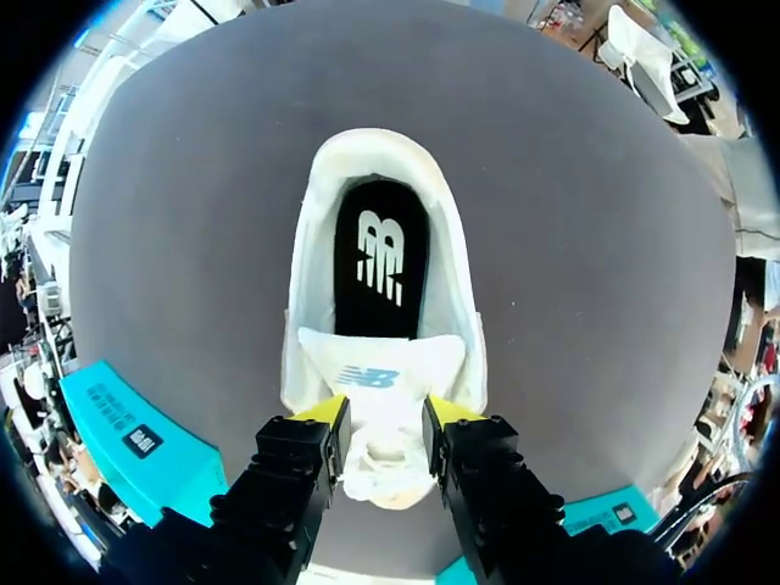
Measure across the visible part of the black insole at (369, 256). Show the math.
True size ≈ 5.7 cm
Edges: (334, 255), (426, 259)
Size in pixels = √((426 − 334)² + (259 − 255)²) = 92 px
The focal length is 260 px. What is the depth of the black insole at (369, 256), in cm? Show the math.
Depth = focal length × true size / size in pixels = 260 × 5.7 / 92 = 16.1 cm
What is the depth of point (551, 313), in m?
0.198
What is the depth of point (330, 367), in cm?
11.9
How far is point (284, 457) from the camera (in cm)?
6.7
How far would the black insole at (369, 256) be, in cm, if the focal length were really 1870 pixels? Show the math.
Depth = focal length × true size / size in pixels = 1870 × 5.7 / 92 = 115.9 cm
